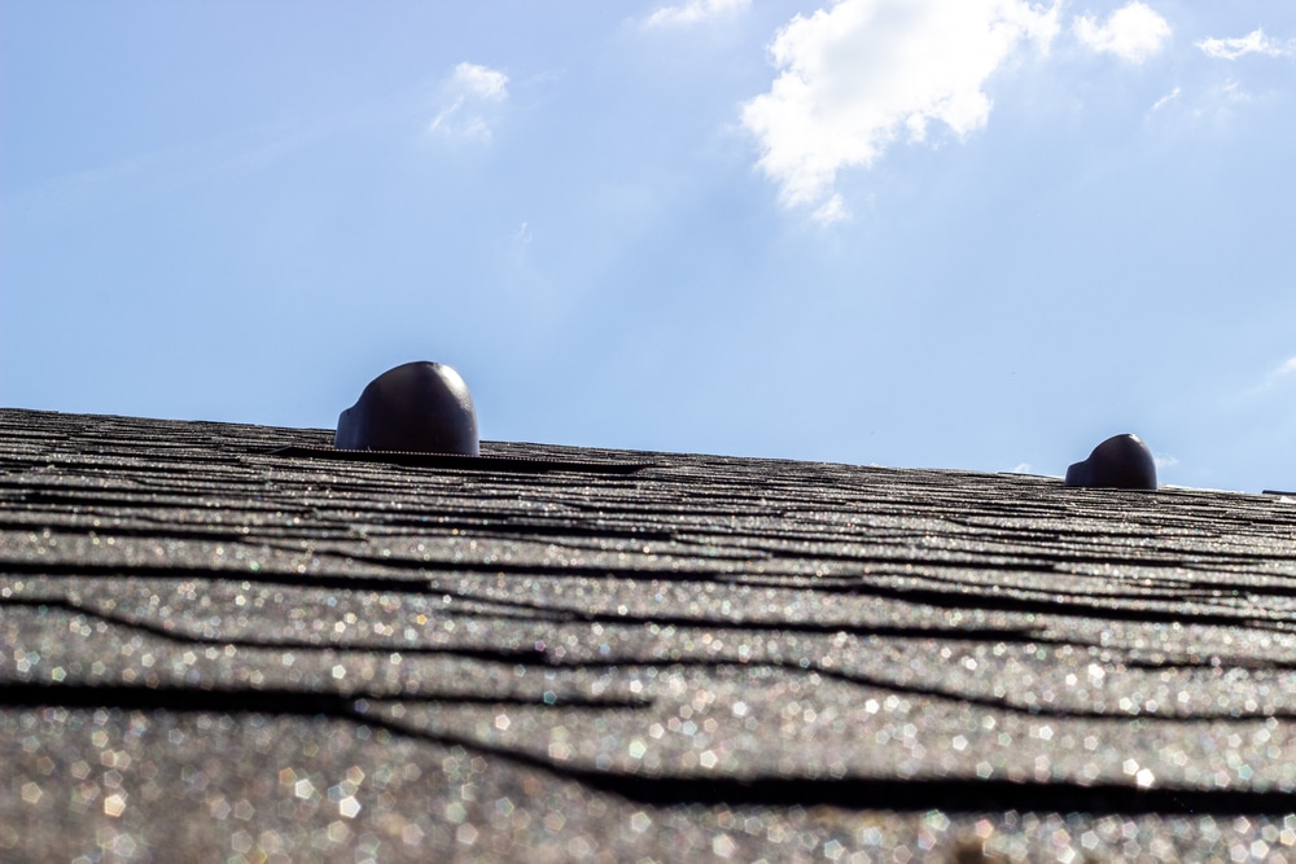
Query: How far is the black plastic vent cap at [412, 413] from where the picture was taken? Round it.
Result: 3.6 m.
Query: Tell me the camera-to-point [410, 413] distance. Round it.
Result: 3.6 m.
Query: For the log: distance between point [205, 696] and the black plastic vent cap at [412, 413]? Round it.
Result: 1.9 m.
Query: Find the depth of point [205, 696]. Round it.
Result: 1.8 m.
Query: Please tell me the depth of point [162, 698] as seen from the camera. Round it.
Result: 1.7 m.
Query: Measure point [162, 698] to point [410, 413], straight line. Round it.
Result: 1.9 m.
